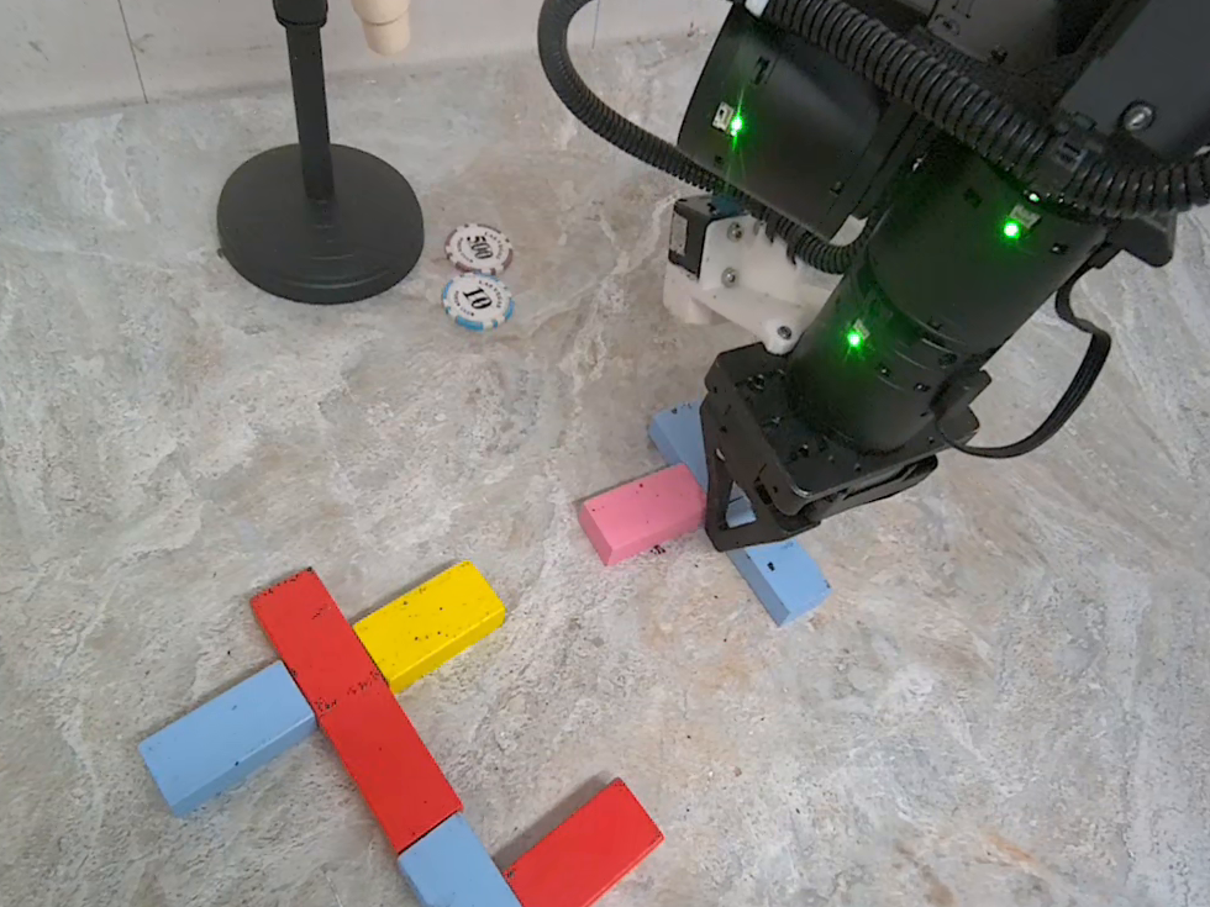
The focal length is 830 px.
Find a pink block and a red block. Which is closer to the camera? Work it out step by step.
Pink block: pixel (652, 511), depth ≈ 40.3 cm
Red block: pixel (364, 722), depth ≈ 33.1 cm
Compare the depths: 33.1 < 40.3
Closer to the camera: red block
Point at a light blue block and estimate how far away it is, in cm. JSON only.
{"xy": [446, 865], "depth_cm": 31.0}
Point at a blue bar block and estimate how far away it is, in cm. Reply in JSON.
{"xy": [784, 578], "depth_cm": 39.9}
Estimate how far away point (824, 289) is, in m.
0.321
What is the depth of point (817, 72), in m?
0.239
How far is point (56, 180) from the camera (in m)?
0.473
